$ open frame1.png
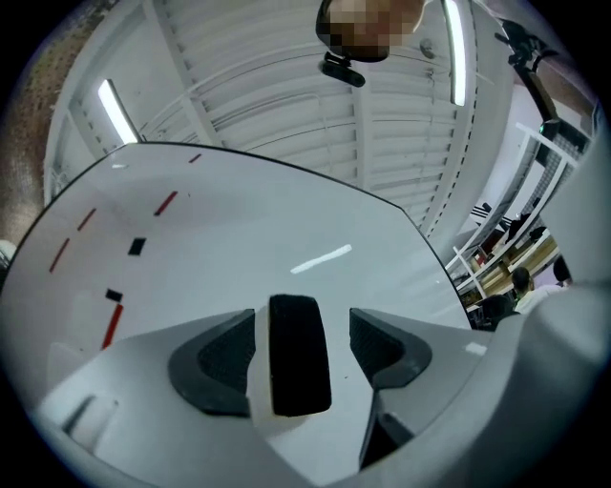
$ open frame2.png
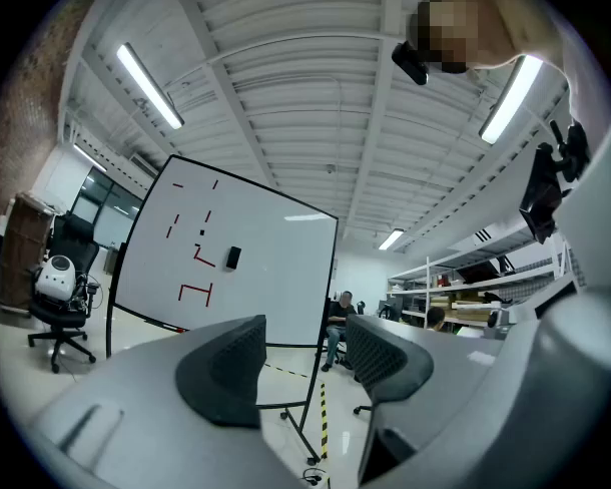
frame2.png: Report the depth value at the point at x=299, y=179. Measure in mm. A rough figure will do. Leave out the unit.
2588

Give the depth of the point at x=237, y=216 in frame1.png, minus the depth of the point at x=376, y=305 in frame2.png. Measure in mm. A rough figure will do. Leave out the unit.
-3611

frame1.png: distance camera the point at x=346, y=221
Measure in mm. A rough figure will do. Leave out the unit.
338

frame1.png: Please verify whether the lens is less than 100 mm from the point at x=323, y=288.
nope

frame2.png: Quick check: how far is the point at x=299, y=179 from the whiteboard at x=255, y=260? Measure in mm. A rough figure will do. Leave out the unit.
2184

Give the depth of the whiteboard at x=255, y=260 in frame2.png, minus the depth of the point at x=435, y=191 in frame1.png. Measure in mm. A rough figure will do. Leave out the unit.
-1218

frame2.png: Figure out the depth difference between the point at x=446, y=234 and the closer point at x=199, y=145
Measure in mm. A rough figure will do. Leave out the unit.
637

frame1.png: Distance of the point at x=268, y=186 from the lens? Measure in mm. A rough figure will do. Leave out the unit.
318

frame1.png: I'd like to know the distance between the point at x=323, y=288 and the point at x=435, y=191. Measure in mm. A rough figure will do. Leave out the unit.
3145

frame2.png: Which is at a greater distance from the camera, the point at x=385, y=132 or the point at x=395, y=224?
point at x=395, y=224

